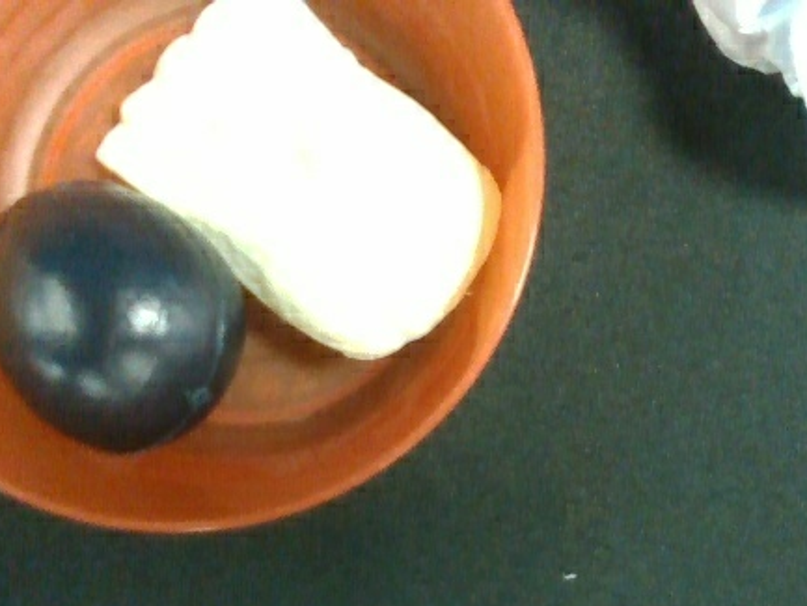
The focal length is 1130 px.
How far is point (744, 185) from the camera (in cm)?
22.8
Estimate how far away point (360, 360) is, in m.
0.227
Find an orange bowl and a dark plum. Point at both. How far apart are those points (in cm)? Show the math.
Orange bowl: at (461, 355), depth ≈ 19.2 cm
Dark plum: at (114, 314), depth ≈ 19.0 cm
Difference across the image ≈ 5.8 cm
Depth difference = 19.2 - 19.0 = 0.2 cm
Distance = √(difference across the image² + depth difference²) = √(5.8² + 0.2²) = 5.8 cm
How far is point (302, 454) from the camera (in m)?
0.215
